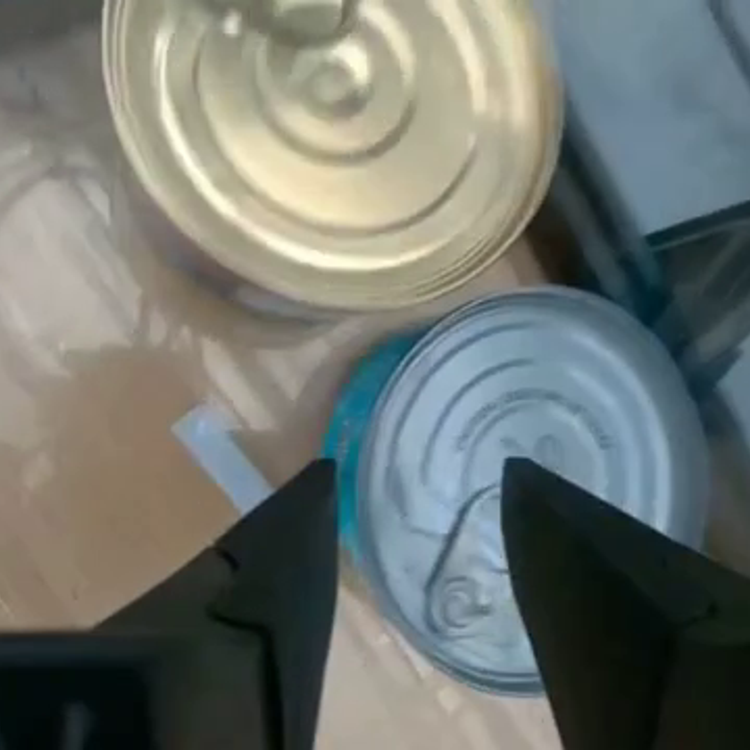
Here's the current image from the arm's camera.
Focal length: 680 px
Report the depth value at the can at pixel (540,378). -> The can at pixel (540,378) sits about 14.7 centimetres away.
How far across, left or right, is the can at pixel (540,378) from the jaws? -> 2.8 centimetres to the right to line up with the can at pixel (540,378).
